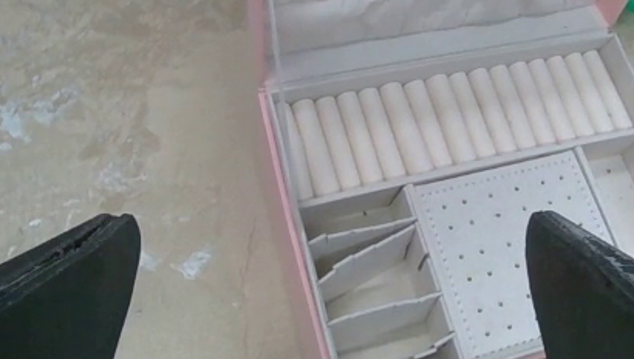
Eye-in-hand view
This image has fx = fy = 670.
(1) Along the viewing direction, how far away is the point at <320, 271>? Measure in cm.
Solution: About 35.1 cm from the camera.
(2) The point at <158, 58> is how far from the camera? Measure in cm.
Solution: It's 44.6 cm away.
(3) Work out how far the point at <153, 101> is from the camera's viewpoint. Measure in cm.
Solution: Approximately 43.6 cm.
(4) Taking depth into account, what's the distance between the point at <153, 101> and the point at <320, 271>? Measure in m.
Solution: About 0.168 m.
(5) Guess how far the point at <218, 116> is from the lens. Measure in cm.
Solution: 43.8 cm, roughly.
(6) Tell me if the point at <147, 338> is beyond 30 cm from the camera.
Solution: Yes
